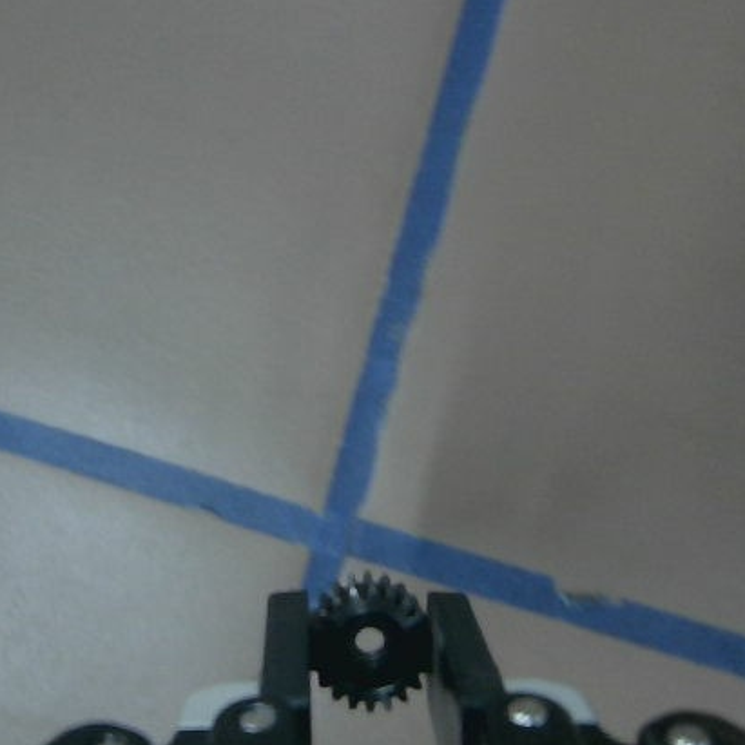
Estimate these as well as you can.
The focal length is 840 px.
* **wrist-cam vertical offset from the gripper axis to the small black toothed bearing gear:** Up by 0.1 centimetres
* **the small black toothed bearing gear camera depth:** 15.9 centimetres
